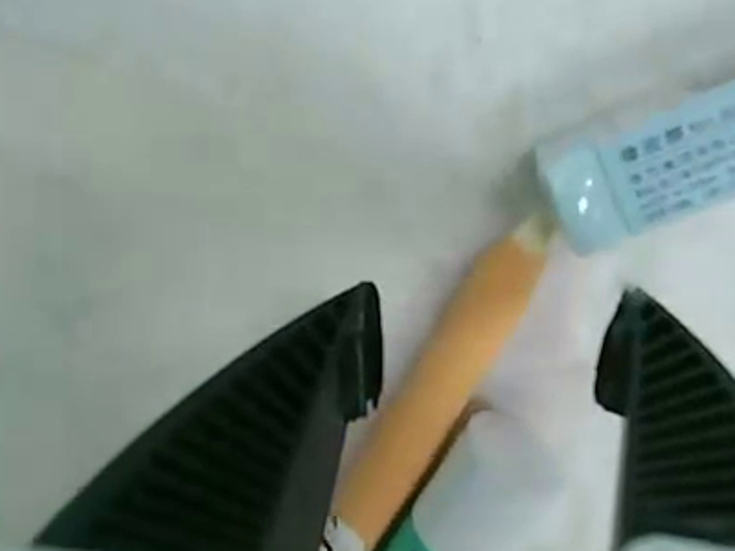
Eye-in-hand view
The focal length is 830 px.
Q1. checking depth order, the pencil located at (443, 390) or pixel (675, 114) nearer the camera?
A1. pixel (675, 114)

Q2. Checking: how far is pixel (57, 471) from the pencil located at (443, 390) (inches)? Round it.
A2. 3 in

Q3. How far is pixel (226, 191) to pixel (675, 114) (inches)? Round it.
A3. 3 in

